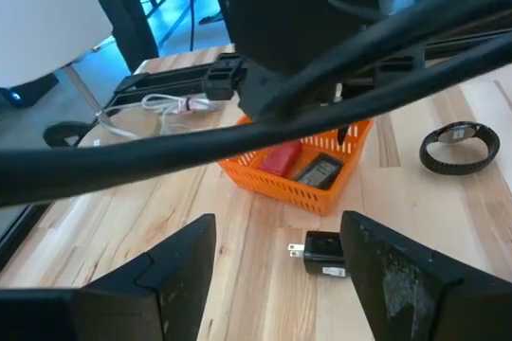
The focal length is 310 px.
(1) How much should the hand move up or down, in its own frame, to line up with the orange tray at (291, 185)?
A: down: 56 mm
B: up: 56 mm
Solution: A: down: 56 mm
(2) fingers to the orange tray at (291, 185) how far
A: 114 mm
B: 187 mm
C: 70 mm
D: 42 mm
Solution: B: 187 mm
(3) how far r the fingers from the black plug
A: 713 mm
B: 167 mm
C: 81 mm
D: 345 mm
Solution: B: 167 mm
